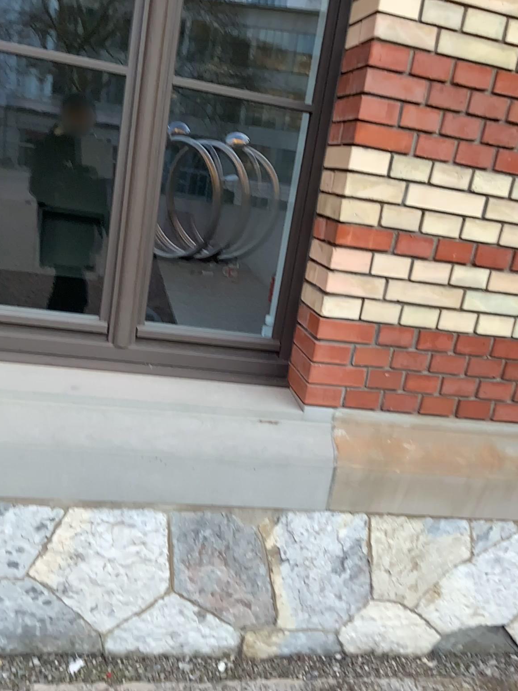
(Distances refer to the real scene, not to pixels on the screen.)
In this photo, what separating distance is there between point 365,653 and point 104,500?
3.40 ft

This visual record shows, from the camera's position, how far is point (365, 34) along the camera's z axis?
6.61 feet

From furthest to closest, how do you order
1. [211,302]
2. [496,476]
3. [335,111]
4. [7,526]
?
[211,302] → [496,476] → [335,111] → [7,526]

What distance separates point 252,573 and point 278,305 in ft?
2.84

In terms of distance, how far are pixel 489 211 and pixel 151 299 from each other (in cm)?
110

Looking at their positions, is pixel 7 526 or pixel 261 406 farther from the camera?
pixel 261 406

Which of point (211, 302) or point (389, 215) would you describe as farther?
point (211, 302)

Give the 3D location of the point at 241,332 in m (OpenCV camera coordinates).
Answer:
(-0.06, -0.04, 2.41)

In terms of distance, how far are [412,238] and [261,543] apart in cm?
103

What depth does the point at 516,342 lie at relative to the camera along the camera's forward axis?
2288 millimetres

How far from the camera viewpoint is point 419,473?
2.25 m

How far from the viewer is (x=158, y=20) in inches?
80.3

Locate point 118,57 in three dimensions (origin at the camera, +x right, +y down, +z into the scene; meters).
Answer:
(-0.41, -0.84, 2.07)

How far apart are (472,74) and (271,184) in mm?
870

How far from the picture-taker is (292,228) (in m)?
2.29

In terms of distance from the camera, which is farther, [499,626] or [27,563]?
[499,626]

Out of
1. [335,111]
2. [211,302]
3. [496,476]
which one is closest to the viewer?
[335,111]

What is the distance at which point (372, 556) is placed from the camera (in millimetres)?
2283

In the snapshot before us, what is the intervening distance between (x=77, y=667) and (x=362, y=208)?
1.59m

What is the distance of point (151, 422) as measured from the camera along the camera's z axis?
2062 millimetres

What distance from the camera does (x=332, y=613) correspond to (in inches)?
91.4

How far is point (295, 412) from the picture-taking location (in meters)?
2.21

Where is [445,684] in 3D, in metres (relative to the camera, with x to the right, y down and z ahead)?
(0.60, 1.09, 2.28)
